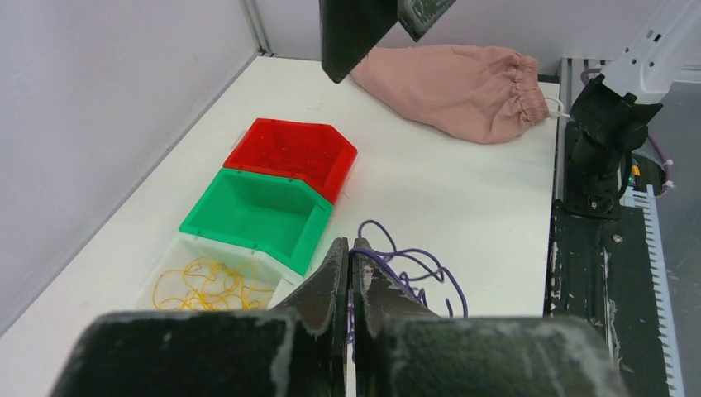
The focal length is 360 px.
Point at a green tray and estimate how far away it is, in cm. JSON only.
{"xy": [259, 211], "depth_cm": 58.9}
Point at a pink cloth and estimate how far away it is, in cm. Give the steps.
Location: (460, 88)
Opposite edges: (366, 90), (543, 97)
Apparent span = √((543 - 366)² + (97 - 90)²) = 177 px
Actual span ≈ 32.7 cm
Distance = focal length · actual span / apparent span = 360 · 32.7 / 177 = 66.5 cm
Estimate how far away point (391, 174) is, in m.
0.603
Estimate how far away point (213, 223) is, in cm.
53.4
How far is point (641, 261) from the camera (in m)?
0.451
